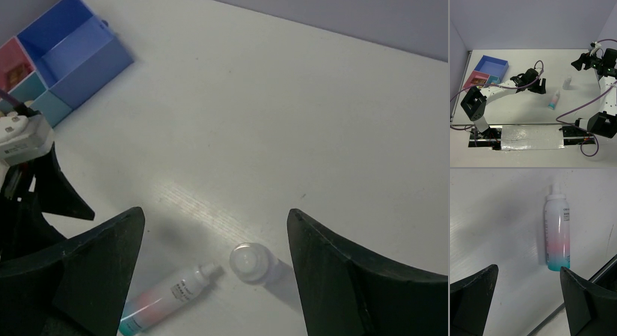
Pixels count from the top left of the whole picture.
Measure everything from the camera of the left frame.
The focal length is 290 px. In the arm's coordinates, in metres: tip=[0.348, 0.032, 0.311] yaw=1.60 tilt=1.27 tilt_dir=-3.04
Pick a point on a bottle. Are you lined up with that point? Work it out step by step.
Bottle: pixel (251, 263)
Spot straight below the gripper: (255, 253)
Error right in the image ~ -0.004 m
Error up in the image ~ -0.009 m
Image right, in the arm's axes = (cos(yaw), sin(yaw)) = (cos(1.60), sin(1.60)) = (-0.029, 1.000)
Image up, in the arm's axes = (-sin(yaw), cos(yaw)) = (-1.000, -0.029)
Move = error right * image right + error up * image up = -0.004 * (-0.029, 1.000) + (-0.009) * (-1.000, -0.029) = (0.009, -0.004) m
Goal = tip + move = (0.348, 0.032) + (0.009, -0.004) = (0.357, 0.028) m
Length of the move = sqrt(0.009**2 + (-0.004)**2) = 0.010 m
Lined up (within 0.02 m)? 0.010 < 0.02, so yes
